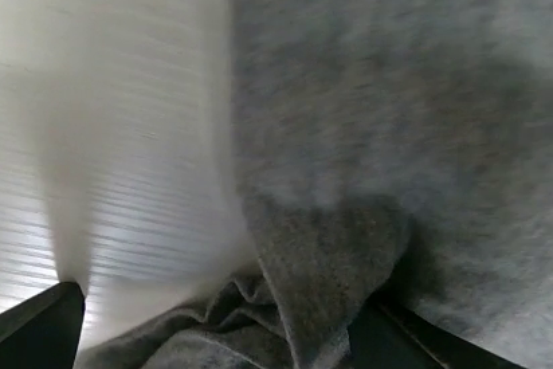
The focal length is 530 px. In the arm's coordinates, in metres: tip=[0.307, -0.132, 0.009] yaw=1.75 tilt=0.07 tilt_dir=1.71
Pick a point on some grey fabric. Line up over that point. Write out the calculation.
Grey fabric: at (451, 75)
Spot straight below the gripper: (212, 293)
Error right in the picture ≈ 0.045 m
Error up in the picture ≈ 0.071 m
Picture right, in the arm's axes = (cos(yaw), sin(yaw)) = (cos(1.75), sin(1.75)) = (-0.178, 0.984)
Picture up, in the arm's axes = (-sin(yaw), cos(yaw)) = (-0.984, -0.178)
Move = error right · picture right + error up · picture up = 0.045 · (-0.178, 0.984) + 0.071 · (-0.984, -0.178) = (-0.078, 0.032) m
New position = tip + move = (0.307, -0.132) + (-0.078, 0.032) = (0.229, -0.100) m
Length of the move = √((-0.078)² + 0.032²) = 0.084 m
Already lined up (within 0.02 m)? 0.084 ≥ 0.02, so no
